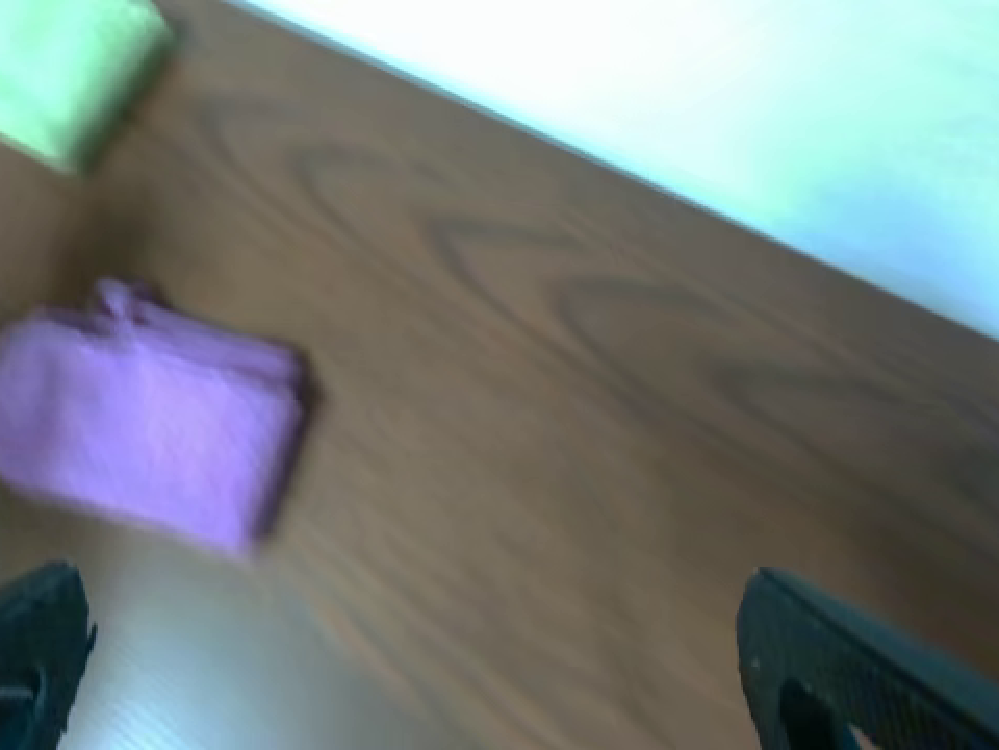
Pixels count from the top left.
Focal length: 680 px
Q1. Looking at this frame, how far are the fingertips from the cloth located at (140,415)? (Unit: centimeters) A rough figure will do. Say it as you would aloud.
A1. Thirty-one centimetres

